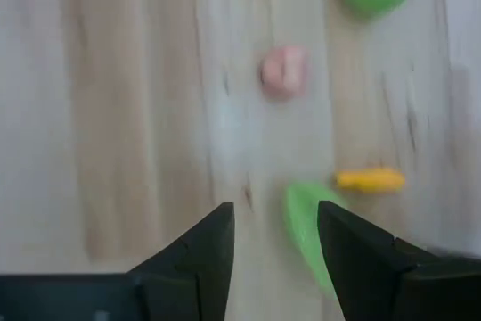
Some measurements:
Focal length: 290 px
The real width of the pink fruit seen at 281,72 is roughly 3.2 centimeters.
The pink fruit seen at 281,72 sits 19.2 centimeters from the camera.
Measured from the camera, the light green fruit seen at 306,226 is 18.8 centimeters away.
